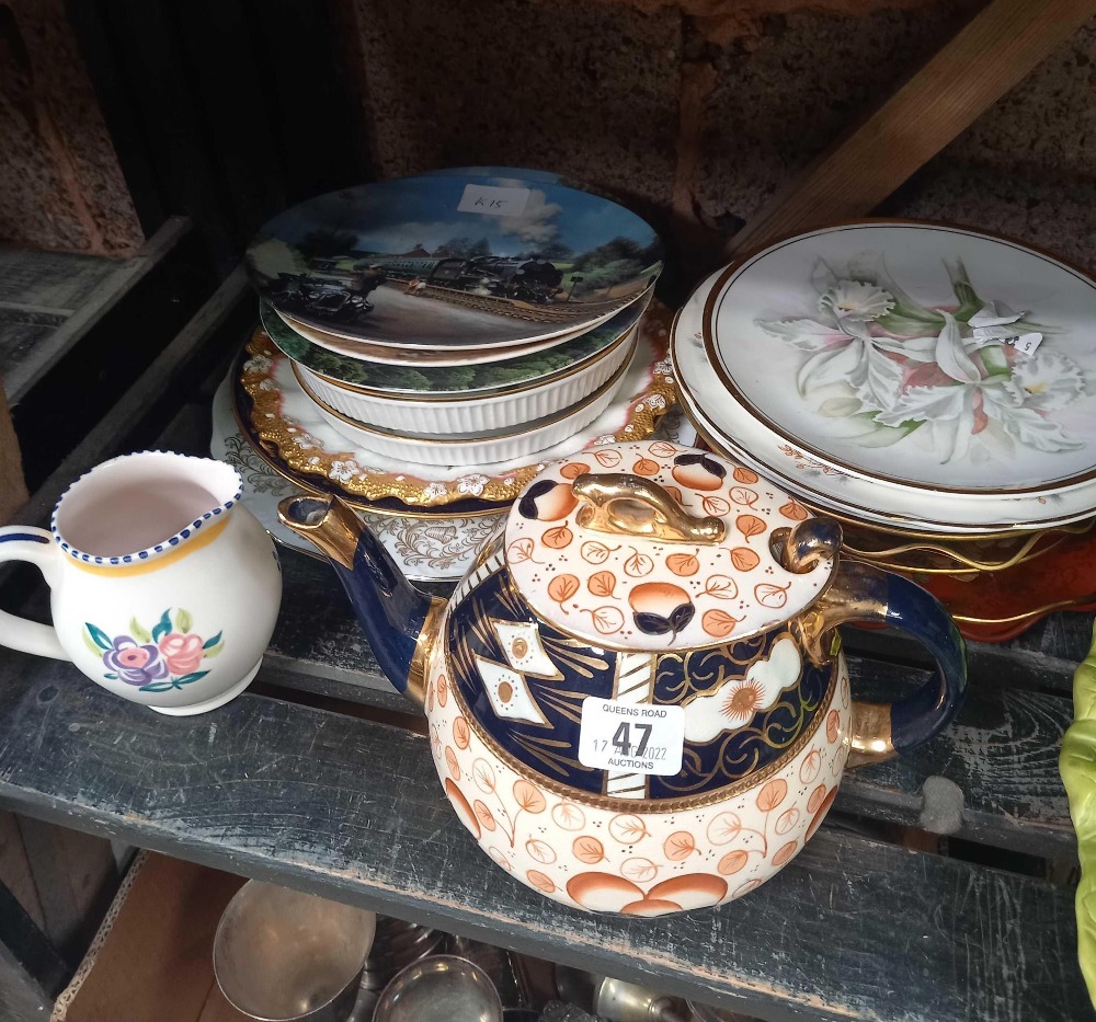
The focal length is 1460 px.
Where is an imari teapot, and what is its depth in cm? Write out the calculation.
Location: (641, 676)
Opposite edges: (285, 523), (948, 720)
Span in pixels = sqrt((948 - 285)^2 + (720 - 523)^2) = 692 px
True span: about 25.7 cm
Distance from the camera = focal length * true span / span in pixels = 1460 * 25.7 / 692 = 54.2 cm
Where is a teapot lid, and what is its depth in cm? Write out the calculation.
Location: (663, 549)
Opposite edges: (505, 539), (834, 559)
Span in pixels = sqrt((834 - 505)^2 + (559 - 539)^2) = 330 px
True span: about 12.0 cm
Distance from the camera = focal length * true span / span in pixels = 1460 * 12.0 / 330 = 53.1 cm
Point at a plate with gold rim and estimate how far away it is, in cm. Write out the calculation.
Location: (427, 483)
Opposite edges: (253, 440), (674, 401)
Span in pixels = sqrt((674 - 253)^2 + (440 - 401)^2) = 423 px
True span: about 20.6 cm
Distance from the camera = focal length * true span / span in pixels = 1460 * 20.6 / 423 = 71.1 cm
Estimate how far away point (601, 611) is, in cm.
52.2
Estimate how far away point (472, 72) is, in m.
0.82
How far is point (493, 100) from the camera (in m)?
0.83
